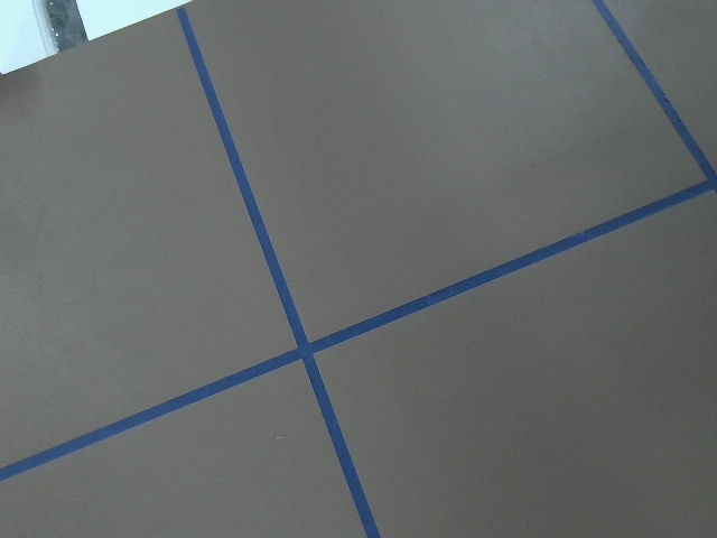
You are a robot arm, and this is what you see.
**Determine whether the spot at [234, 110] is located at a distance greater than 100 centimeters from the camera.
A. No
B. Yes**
A.

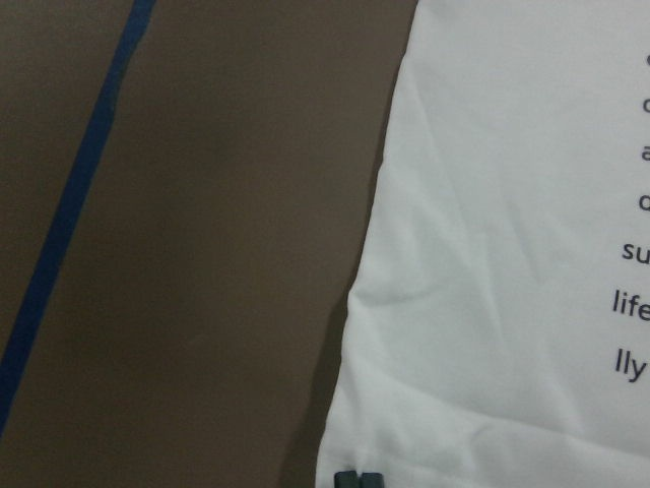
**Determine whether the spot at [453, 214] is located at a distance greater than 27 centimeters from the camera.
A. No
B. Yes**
A.

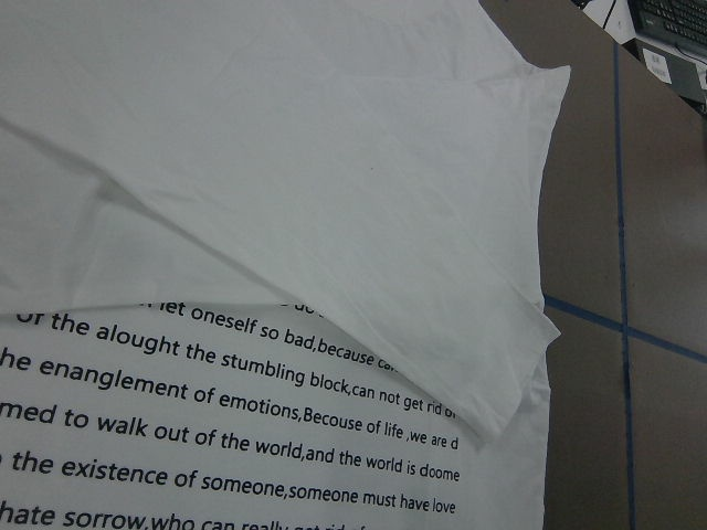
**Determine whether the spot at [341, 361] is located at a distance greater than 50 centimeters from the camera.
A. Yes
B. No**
B.

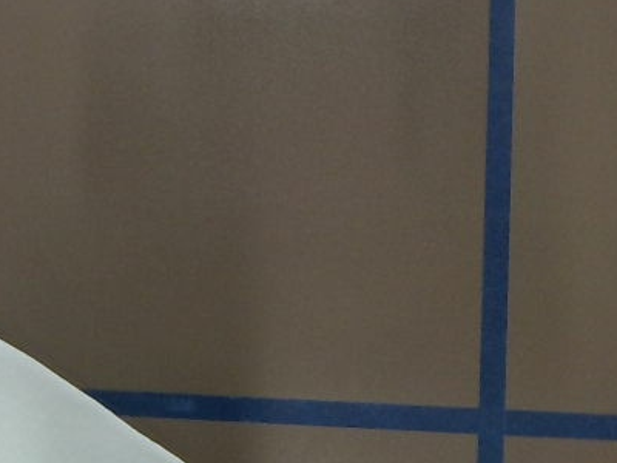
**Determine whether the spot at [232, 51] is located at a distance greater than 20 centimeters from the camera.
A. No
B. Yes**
B.

